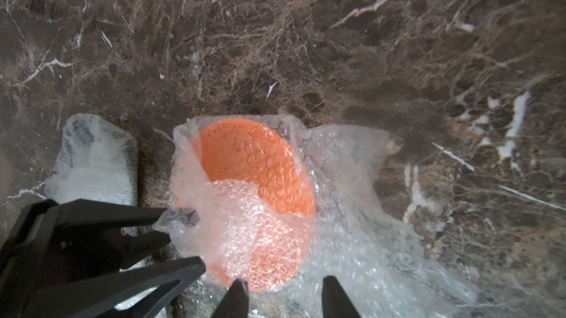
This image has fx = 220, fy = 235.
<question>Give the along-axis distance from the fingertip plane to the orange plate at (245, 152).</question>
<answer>11.1 centimeters</answer>
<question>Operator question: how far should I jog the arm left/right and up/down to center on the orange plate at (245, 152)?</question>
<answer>left: 3.5 centimeters and up: 1.4 centimeters</answer>
